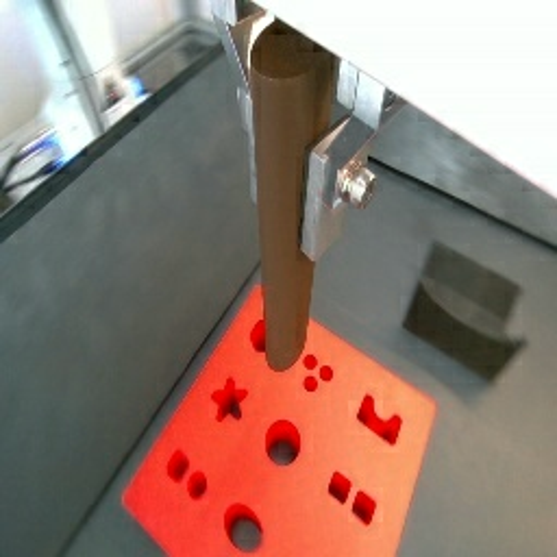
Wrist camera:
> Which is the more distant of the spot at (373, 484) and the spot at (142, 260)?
the spot at (142, 260)
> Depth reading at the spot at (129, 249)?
39.5 cm
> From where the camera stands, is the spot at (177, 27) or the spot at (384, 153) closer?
the spot at (384, 153)
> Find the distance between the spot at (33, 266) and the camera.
33.9 cm
